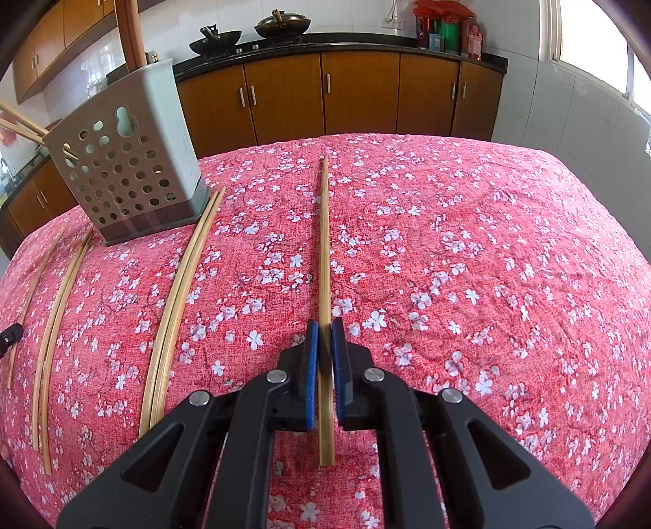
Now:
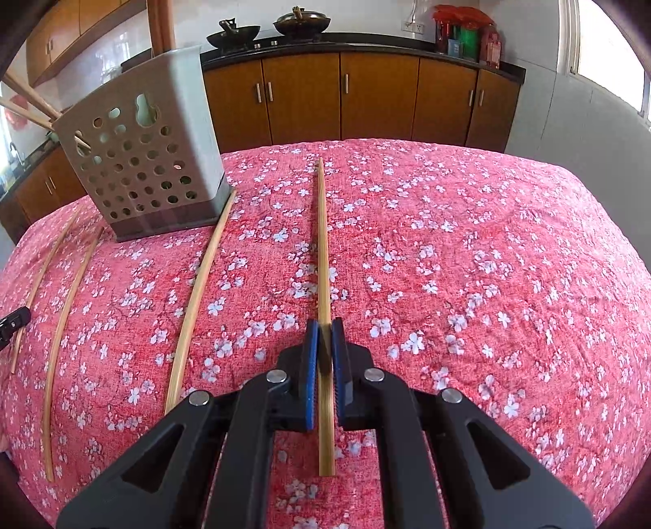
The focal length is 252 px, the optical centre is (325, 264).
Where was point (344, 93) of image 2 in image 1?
[326, 92]
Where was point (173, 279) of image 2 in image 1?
[155, 275]
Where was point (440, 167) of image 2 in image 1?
[411, 156]
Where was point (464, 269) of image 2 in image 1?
[430, 250]
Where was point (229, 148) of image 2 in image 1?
[211, 152]
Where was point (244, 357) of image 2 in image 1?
[215, 339]
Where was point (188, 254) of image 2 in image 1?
[169, 252]
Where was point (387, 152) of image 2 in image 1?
[359, 145]
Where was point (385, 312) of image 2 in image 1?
[347, 292]
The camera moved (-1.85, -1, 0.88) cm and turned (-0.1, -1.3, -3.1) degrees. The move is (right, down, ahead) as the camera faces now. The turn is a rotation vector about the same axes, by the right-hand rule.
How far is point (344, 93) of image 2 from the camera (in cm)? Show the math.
Match in image 1: (326, 92)
Lens distortion: too large to triangulate
Estimated depth ~ 106.6 cm
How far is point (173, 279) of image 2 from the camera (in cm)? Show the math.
Match in image 1: (155, 275)
Lens distortion: too large to triangulate
Estimated depth ~ 15.5 cm
